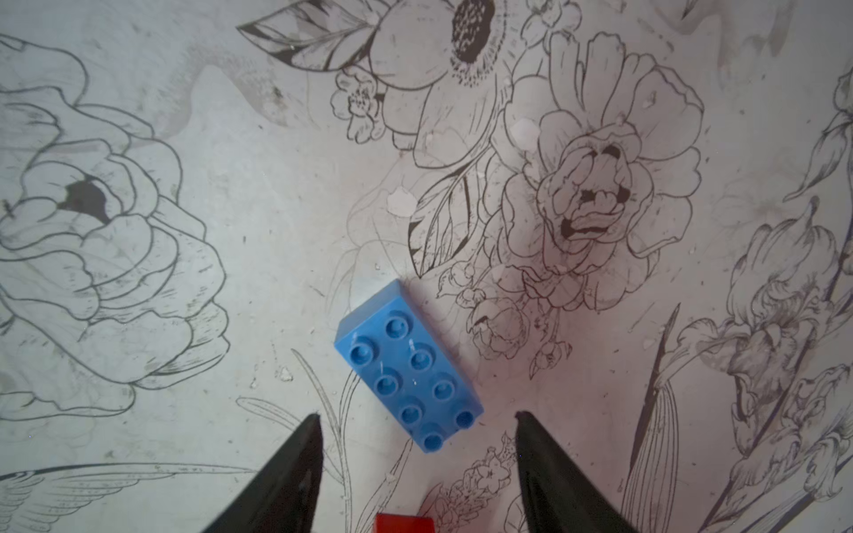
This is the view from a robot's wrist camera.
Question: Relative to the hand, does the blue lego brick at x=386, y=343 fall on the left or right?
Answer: Going by the photo, left.

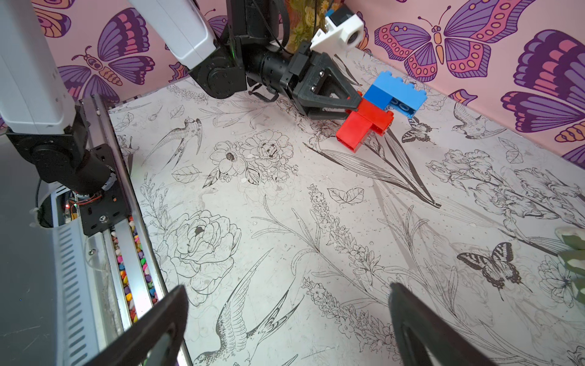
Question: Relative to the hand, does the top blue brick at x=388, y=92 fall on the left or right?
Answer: Going by the photo, right.

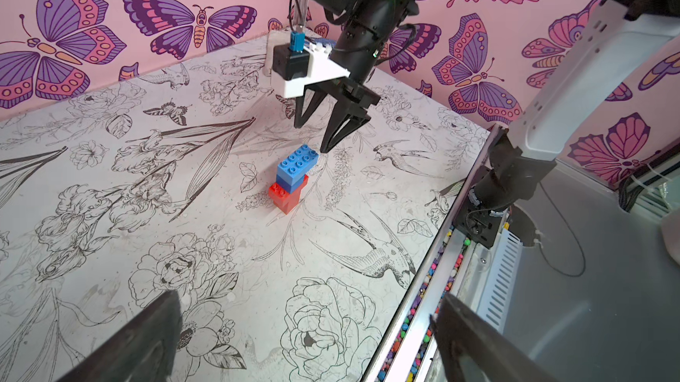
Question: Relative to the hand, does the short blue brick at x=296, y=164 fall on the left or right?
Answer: Going by the photo, left.

